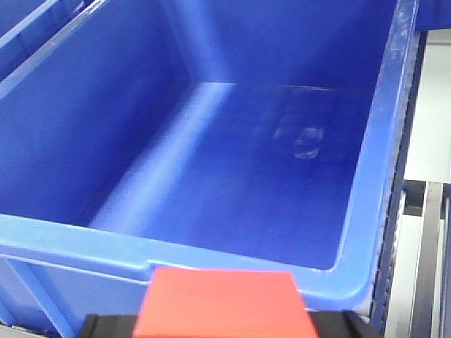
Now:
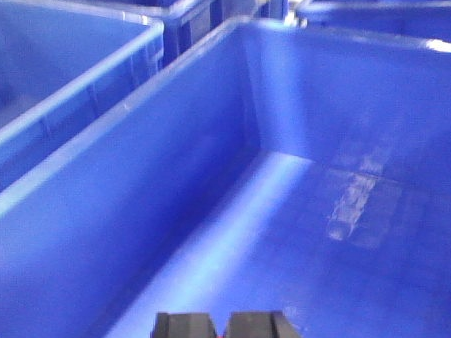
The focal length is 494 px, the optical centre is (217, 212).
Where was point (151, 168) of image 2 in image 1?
[88, 99]
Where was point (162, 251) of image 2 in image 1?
[113, 175]
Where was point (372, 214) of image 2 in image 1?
[290, 115]
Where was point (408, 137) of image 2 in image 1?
[309, 42]
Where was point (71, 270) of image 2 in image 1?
[32, 187]
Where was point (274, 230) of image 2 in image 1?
[208, 142]
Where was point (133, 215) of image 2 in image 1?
[79, 141]
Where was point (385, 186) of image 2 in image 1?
[298, 91]
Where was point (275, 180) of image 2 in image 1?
[206, 104]
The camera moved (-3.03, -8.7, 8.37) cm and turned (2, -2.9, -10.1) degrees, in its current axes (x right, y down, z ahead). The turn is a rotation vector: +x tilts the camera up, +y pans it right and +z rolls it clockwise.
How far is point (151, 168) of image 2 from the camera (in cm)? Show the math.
Same point in image 1: (88, 99)
Lens distortion: small
Without the rotation = (88, 99) rotated by (-2, 2.9, 10.1) degrees = (135, 100)
Disparity in y = 100 - 168 = -68 px
Pixels from centre = 100 - 212 = -112 px
Depth = (focal length * move down - pixels from centre * move ahead) / disparity = (494 * (-8.7) - (-112) * 8.37) / (-68) = (-4297.8 - (-937.44)) / (-68) = -3360.36 / (-68) = 49.4 cm
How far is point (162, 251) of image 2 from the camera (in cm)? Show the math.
Same point in image 1: (113, 175)
Lens distortion: small
Without the rotation = (113, 175) rotated by (-2, 2.9, 10.1) degrees = (145, 177)
Disparity in y = 177 - 251 = -74 px
Pixels from centre = 177 - 212 = -35 px
Depth = (focal length * move down - pixels from centre * move ahead) / disparity = (494 * (-8.7) - (-35) * 8.37) / (-74) = (-4297.8 - (-292.95)) / (-74) = -4004.85 / (-74) = 54.1 cm
